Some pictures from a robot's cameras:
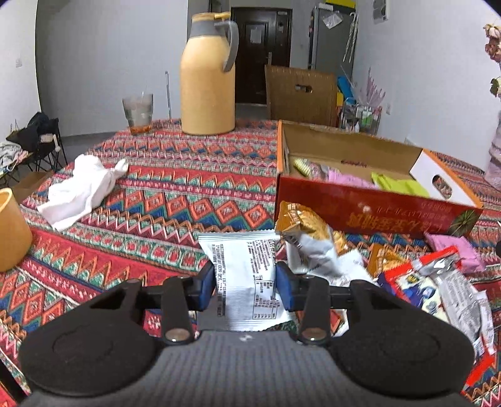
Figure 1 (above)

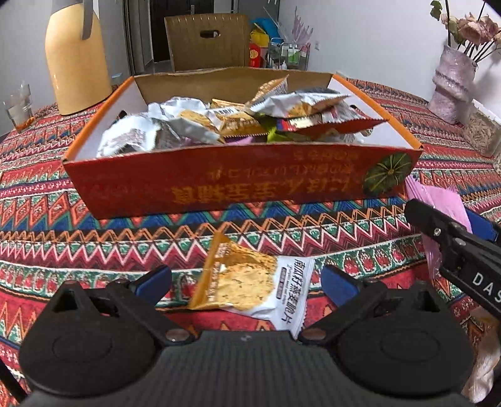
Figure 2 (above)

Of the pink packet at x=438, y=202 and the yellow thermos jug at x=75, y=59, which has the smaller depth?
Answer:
Pretty sure it's the pink packet.
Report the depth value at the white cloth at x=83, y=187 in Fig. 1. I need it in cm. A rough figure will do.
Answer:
About 29cm.
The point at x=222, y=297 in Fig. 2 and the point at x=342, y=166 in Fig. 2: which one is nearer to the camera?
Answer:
The point at x=222, y=297 in Fig. 2, it seems.
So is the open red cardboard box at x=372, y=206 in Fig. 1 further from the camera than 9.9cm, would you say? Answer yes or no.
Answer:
yes
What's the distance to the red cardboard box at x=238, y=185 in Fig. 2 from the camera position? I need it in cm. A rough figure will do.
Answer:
The red cardboard box at x=238, y=185 in Fig. 2 sits about 18cm away.
